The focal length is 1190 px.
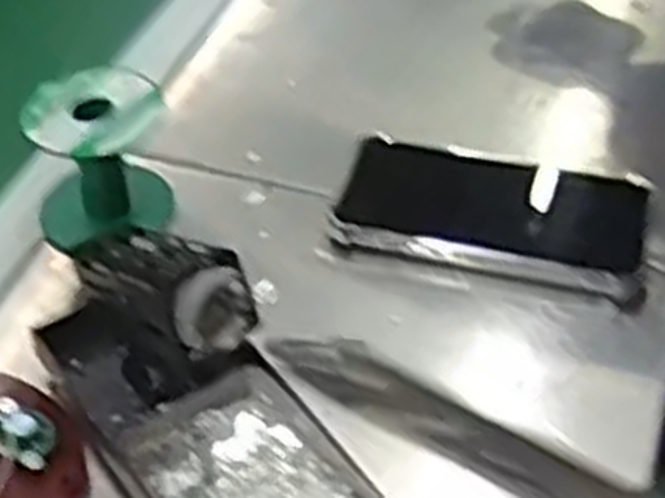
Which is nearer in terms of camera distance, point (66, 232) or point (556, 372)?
point (556, 372)

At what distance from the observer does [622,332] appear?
550 millimetres

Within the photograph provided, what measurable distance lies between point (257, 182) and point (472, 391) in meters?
0.164

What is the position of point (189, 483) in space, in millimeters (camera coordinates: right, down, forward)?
(-57, 92, 470)

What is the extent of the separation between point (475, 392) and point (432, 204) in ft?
0.322

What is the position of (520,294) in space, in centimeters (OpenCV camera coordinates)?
(8.4, 2.0, 55.5)

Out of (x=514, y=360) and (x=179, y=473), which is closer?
(x=179, y=473)

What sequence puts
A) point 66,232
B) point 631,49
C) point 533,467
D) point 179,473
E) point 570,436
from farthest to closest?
point 631,49 → point 66,232 → point 570,436 → point 179,473 → point 533,467

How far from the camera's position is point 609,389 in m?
0.531

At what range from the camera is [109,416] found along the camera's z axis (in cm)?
49.7

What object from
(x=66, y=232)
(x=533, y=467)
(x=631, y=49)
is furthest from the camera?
(x=631, y=49)

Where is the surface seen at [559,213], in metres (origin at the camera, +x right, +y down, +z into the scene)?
(0.106, -0.017, 0.579)

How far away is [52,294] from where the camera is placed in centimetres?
56.6

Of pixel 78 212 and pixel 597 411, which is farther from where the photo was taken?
pixel 78 212

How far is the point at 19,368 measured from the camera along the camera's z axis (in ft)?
1.754

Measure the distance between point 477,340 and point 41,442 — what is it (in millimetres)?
199

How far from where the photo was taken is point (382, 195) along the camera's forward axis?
0.591 metres

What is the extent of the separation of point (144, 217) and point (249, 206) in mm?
56

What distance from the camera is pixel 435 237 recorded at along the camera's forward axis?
57.8 cm

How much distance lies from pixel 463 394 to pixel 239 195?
0.160 m

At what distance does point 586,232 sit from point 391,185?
0.309ft

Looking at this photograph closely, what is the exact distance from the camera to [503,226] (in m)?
0.579

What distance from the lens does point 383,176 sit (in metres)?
0.600
